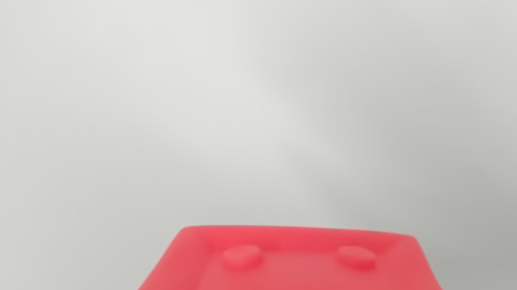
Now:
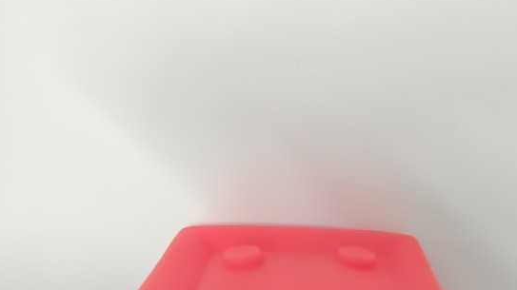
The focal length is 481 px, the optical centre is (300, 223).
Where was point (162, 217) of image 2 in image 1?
out of view
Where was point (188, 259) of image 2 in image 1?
moved
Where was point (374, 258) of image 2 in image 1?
moved
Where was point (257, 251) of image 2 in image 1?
moved
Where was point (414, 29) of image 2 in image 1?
out of view
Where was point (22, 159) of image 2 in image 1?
out of view
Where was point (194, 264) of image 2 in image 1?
moved
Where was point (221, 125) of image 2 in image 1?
out of view
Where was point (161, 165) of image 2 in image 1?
out of view
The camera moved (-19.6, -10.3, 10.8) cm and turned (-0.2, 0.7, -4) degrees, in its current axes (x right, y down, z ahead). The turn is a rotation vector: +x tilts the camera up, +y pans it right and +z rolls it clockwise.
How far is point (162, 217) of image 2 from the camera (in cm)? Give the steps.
Same point in image 1: out of view, so can't triangulate
Depth ≈ 11.3 cm
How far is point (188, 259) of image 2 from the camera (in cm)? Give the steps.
Same point in image 1: it moved, so can't triangulate
Depth ≈ 8.9 cm
